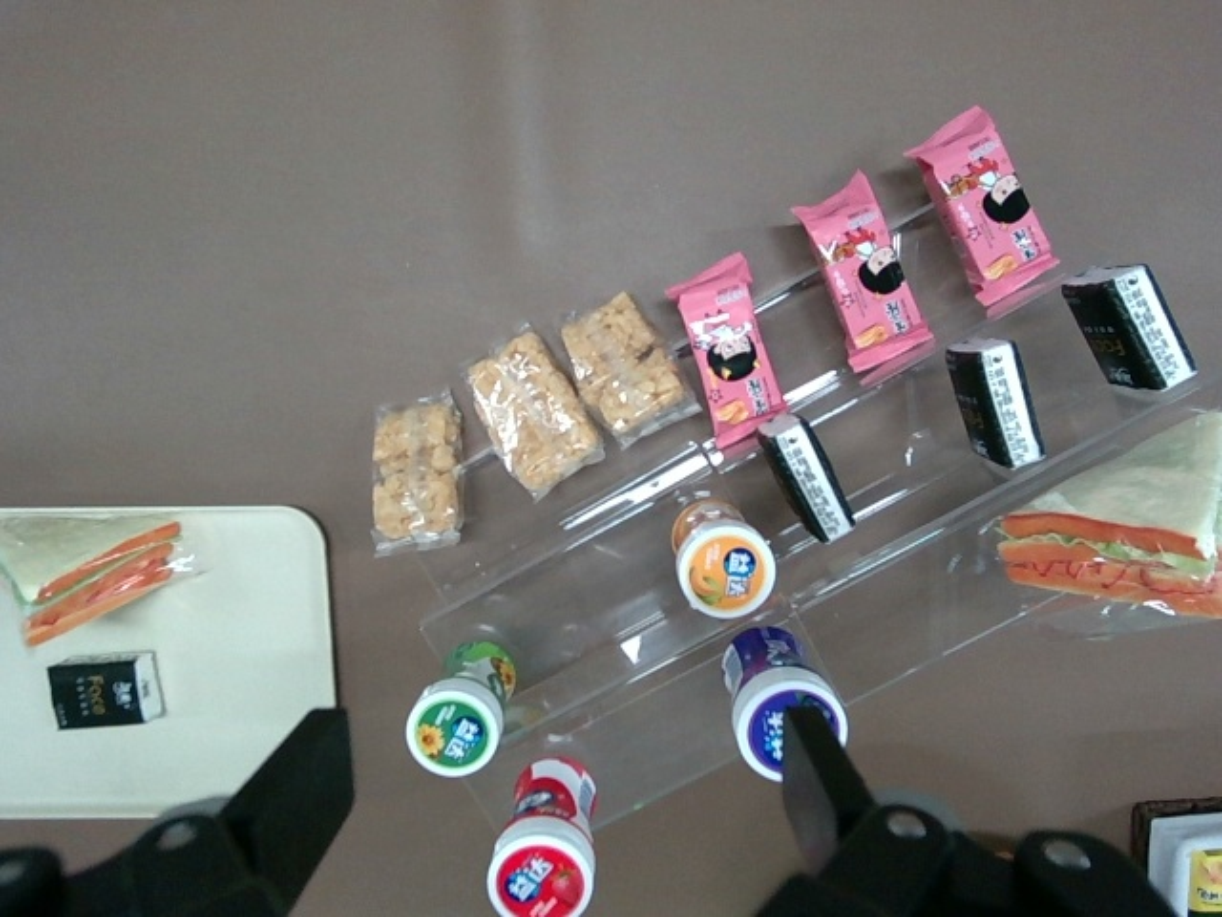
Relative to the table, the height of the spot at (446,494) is 2.1 in.
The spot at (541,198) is 0.0 in above the table.
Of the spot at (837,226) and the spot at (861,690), the spot at (837,226) is higher.
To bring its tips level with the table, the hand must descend 16.9 in.
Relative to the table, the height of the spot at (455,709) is 6.7 in.
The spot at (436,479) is 2.0 in above the table.
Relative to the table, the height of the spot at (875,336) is 2.6 in.
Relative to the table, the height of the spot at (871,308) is 2.6 in.
